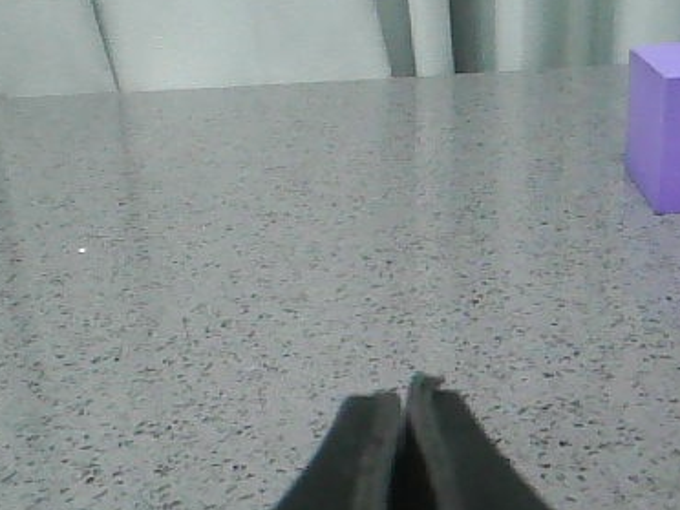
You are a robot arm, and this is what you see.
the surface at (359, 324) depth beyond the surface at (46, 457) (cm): 5.2
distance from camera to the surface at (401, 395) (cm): 27.0
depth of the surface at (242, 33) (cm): 63.0
